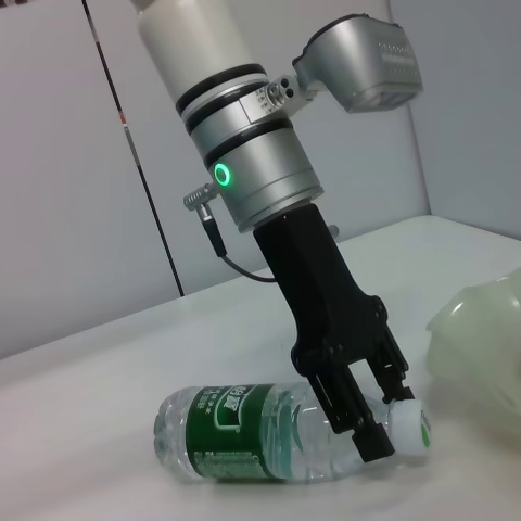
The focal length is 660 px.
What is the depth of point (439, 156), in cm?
84.6
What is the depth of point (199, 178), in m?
0.824
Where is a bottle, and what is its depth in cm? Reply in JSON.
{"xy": [269, 431], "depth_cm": 39.8}
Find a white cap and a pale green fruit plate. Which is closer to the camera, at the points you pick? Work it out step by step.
White cap: pixel (409, 426), depth ≈ 39.0 cm
Pale green fruit plate: pixel (480, 331), depth ≈ 48.9 cm
Depths: 39.0 < 48.9
Closer to the camera: white cap
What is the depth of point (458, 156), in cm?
80.4
